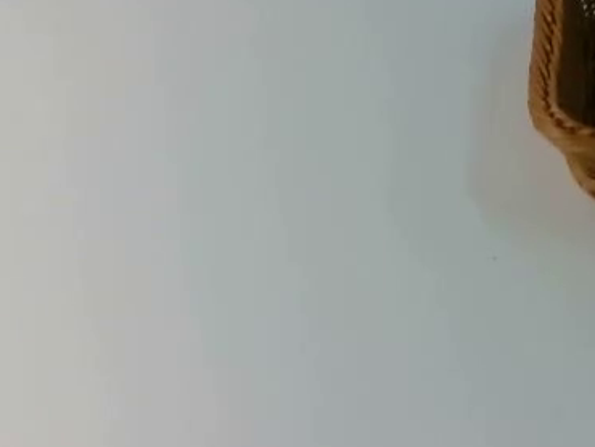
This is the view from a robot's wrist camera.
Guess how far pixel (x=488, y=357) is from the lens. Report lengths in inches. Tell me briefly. Maybe 18.2 inches.
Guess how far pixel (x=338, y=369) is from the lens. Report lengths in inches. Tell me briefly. Maybe 18.4 inches.
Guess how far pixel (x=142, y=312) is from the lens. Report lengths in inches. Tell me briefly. Maybe 19.9 inches.
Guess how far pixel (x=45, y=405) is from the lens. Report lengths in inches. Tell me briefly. Maybe 18.7 inches.
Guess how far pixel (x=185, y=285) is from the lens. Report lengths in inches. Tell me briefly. Maybe 20.3 inches.
